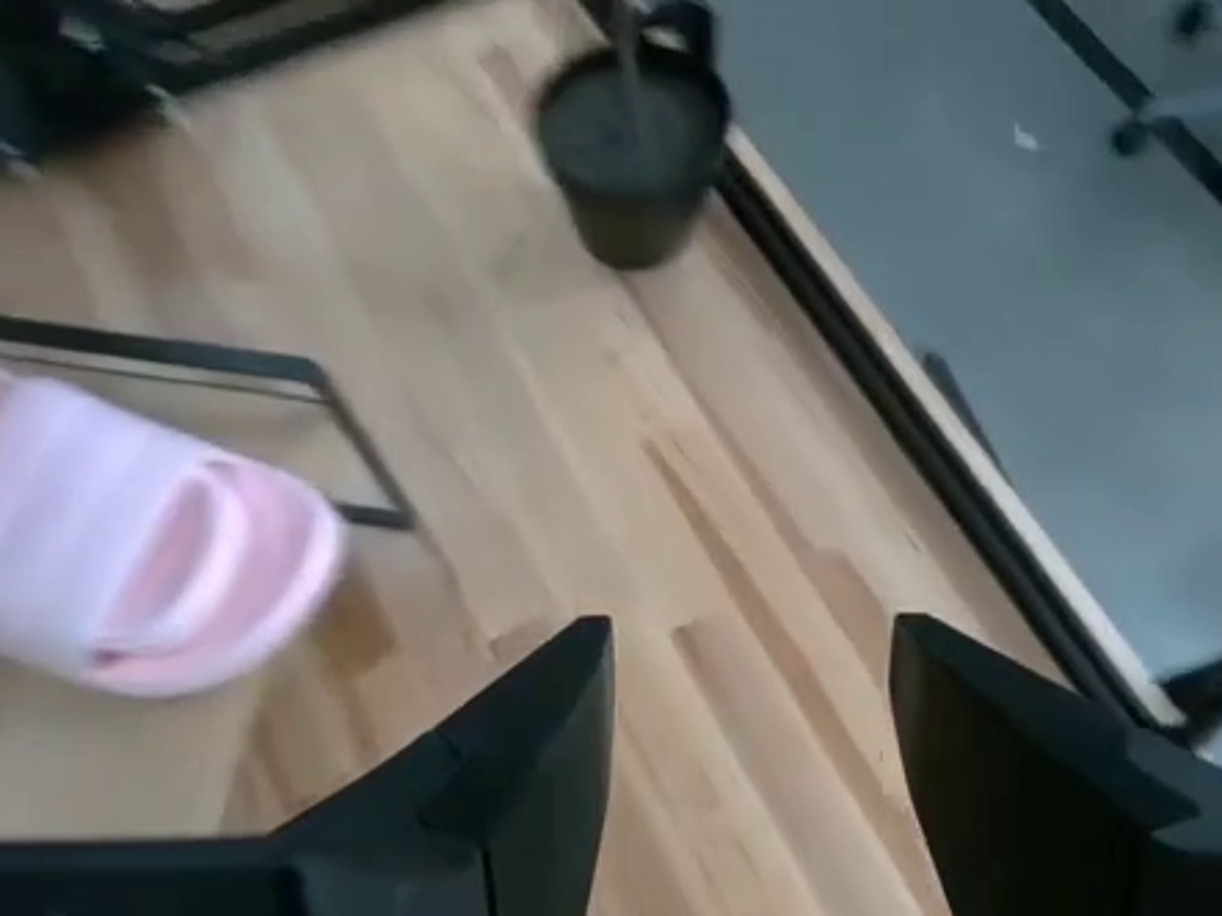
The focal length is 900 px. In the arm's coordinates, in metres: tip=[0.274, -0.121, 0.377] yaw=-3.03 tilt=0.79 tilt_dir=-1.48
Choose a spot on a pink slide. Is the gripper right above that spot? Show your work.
Pink slide: pixel (42, 525)
Where the gripper would land: (683, 846)
Gap right in the picture ≈ -0.226 m
Gap up in the picture ≈ 0.090 m
Picture right, in the arm's axes = (cos(yaw), sin(yaw)) = (cos(-3.03), sin(-3.03)) = (-0.994, -0.111)
Picture up, in the arm's axes = (-sin(yaw), cos(yaw)) = (0.111, -0.994)
Move = gap right · picture right + gap up · picture up = -0.226 · (-0.994, -0.111) + 0.090 · (0.111, -0.994) = (0.235, -0.064) m
Goal = tip + move = (0.274, -0.121) + (0.235, -0.064) = (0.509, -0.185) m
Length of the move = √(0.235² + (-0.064)²) = 0.244 m
Lined up (within 0.02 m)? 0.244 ≥ 0.02, so no
